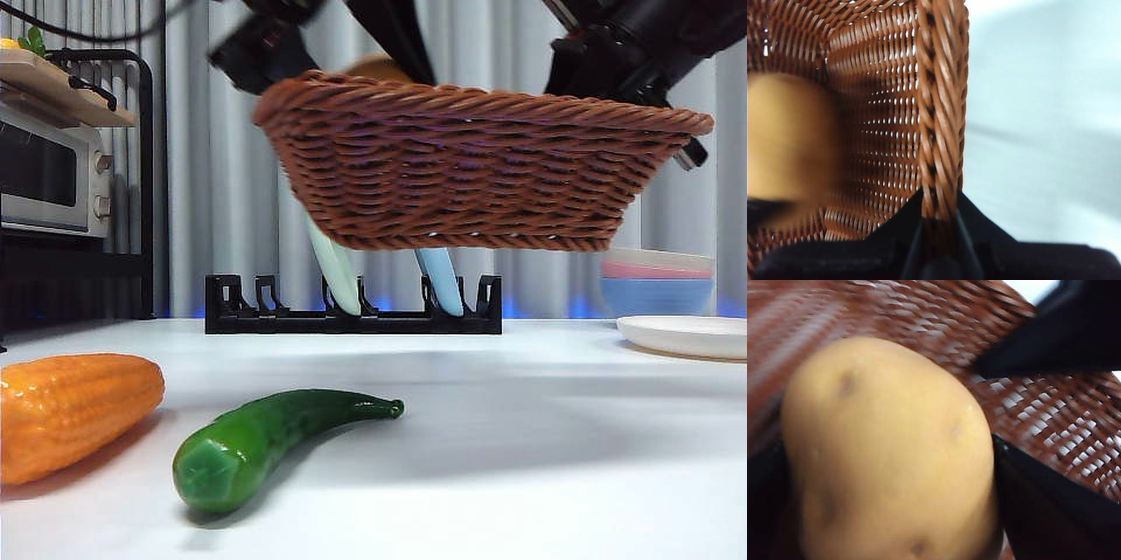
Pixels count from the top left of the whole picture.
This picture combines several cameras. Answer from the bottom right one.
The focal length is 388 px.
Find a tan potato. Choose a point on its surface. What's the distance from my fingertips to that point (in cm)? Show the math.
Where the fingertips would meet: at (890, 448), depth ≈ 13.3 cm
Tan potato: at (892, 456), depth ≈ 9.1 cm
Forward = object depth - fingertip depth = 9.1 - 13.3 = -4.2 cm
Right of the fingertips ≈ 0.1 cm
Down from the fingertips ≈ -0.7 cm
Distance = √(forward² + right² + down²) = √((-4.2)² + 0.1² + (-0.7)²) = 4.3 cm
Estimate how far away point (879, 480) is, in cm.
8.9
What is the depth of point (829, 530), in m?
0.091
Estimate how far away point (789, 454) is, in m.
0.109
